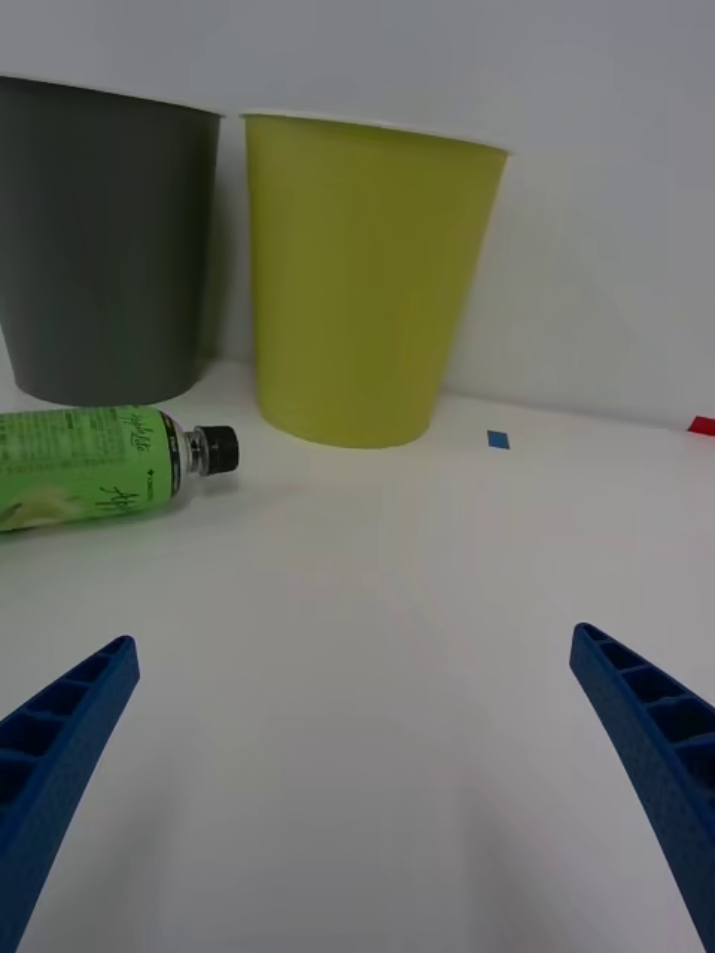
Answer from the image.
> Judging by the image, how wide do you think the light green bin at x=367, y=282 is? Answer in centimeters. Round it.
17 centimeters
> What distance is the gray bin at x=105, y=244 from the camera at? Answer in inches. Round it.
17 inches
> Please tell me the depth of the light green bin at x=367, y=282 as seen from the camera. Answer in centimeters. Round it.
41 centimeters
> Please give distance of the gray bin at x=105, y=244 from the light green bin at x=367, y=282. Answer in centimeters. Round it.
19 centimeters
